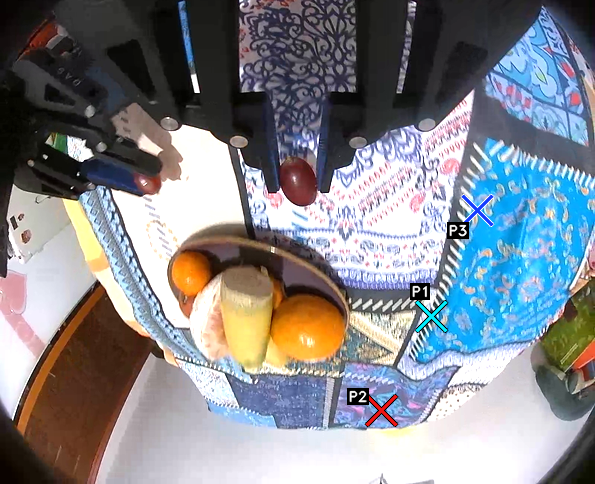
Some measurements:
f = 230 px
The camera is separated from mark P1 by 7.8 inches.
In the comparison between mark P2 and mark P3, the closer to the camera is mark P3.
